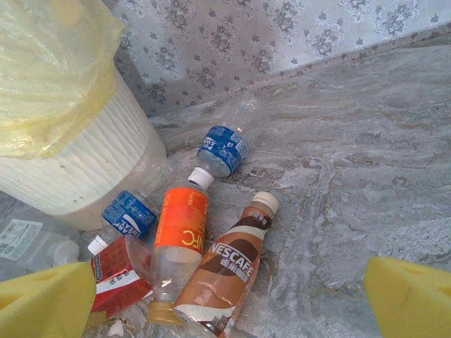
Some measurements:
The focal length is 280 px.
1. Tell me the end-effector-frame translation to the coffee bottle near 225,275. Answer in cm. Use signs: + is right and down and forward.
-0.1, 13.1, 12.3
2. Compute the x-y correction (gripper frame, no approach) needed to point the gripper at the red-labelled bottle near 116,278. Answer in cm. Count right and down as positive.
-11.9, 16.0
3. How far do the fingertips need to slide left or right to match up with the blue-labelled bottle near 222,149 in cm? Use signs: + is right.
-0.6
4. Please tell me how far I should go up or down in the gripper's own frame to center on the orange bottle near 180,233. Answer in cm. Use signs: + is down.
12.7
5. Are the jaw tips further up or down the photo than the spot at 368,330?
up
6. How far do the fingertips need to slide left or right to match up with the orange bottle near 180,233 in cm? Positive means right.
-5.3
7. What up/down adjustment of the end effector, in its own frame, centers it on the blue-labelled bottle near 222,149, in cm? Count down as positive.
6.4
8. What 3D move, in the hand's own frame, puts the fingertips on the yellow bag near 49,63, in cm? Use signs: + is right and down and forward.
-17.1, -5.2, 21.3
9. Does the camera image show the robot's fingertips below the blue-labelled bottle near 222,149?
yes
